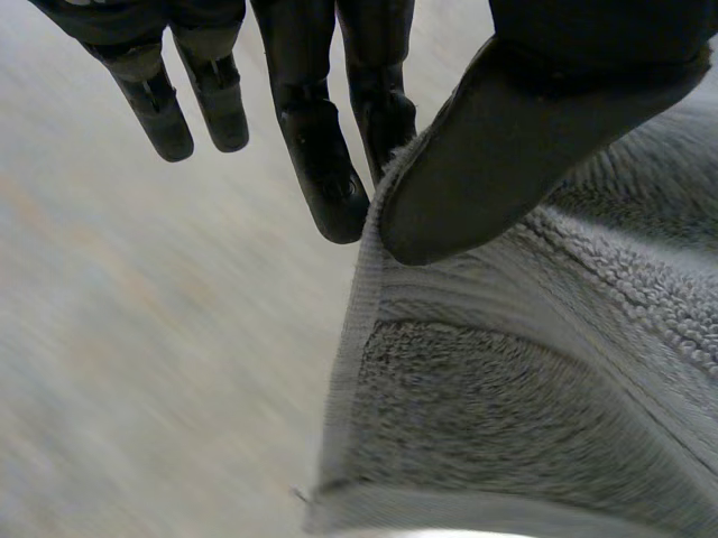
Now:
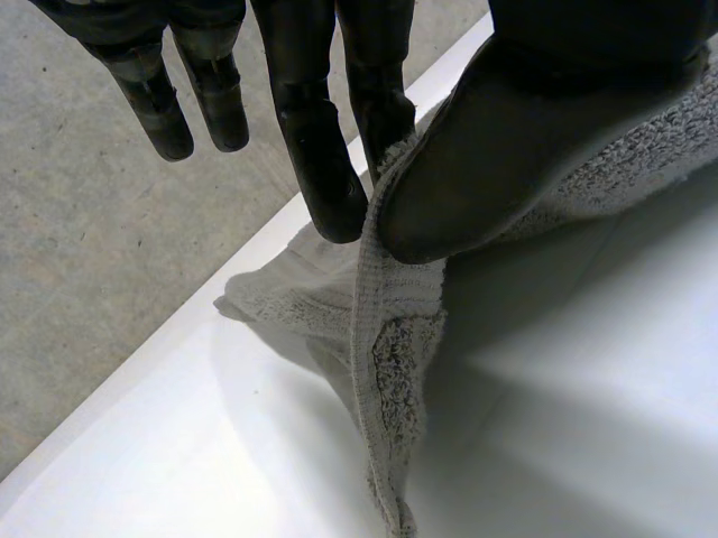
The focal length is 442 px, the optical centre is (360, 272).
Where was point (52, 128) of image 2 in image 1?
[311, 346]
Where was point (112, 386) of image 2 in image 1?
out of view
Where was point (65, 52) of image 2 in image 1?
[332, 277]
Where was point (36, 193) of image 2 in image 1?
[289, 409]
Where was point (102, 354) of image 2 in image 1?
out of view
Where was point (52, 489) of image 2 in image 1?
out of view
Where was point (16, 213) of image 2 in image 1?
[270, 428]
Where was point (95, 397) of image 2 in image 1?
out of view
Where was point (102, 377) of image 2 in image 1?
out of view
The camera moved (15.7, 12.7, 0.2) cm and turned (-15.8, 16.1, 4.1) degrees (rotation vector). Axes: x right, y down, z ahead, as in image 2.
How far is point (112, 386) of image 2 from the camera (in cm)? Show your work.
Same point in image 1: out of view, so can't triangulate
Estimated depth ≈ 53.3 cm
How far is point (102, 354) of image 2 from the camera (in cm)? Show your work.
Same point in image 1: out of view, so can't triangulate
Estimated depth ≈ 57.7 cm
